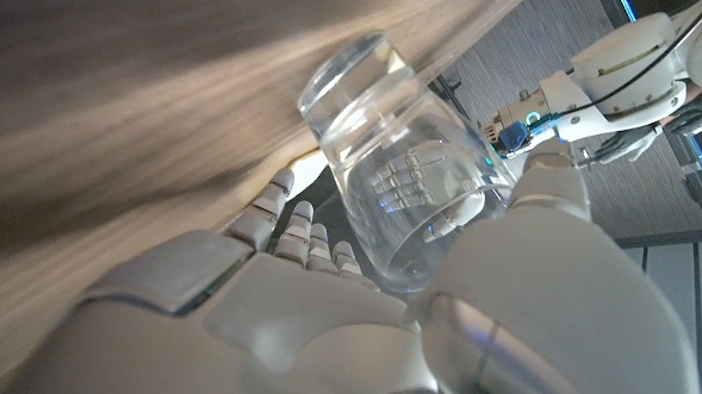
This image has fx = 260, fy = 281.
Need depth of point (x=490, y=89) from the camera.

184.7 centimetres.

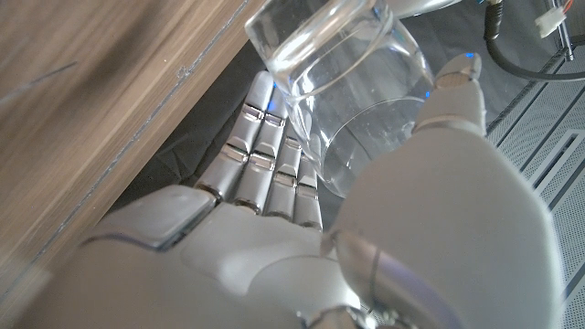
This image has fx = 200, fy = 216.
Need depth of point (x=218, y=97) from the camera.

50.8 centimetres.

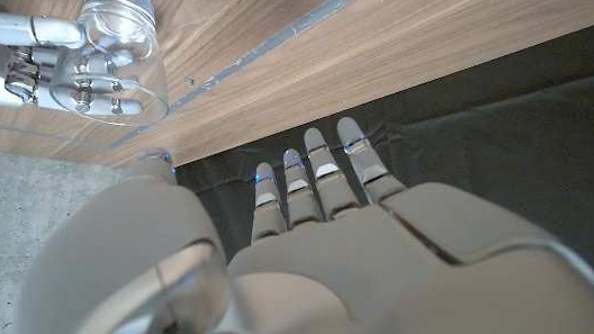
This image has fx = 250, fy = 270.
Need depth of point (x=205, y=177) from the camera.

77.1 centimetres.

